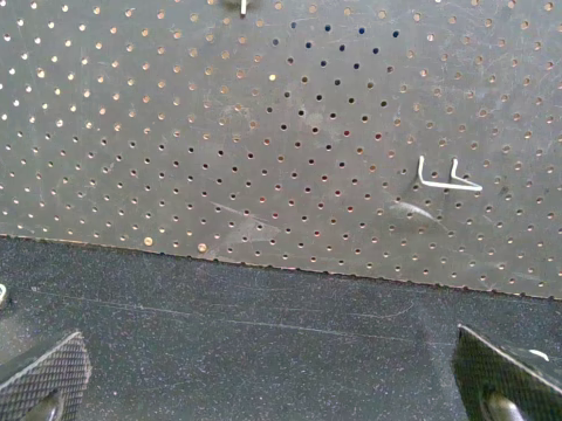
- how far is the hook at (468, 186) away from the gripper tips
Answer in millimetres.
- My estimate: 282 millimetres.
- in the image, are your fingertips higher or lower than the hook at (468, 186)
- In the image, the fingertips appear lower than the hook at (468, 186).
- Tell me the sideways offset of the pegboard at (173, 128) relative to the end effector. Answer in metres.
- 0.092 metres left or so.
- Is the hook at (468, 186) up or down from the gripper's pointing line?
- Go down.
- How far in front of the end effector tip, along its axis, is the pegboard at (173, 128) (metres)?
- Roughly 0.248 metres.
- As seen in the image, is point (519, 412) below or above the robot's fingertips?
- Point (519, 412) appears below the robot's fingertips in the image.
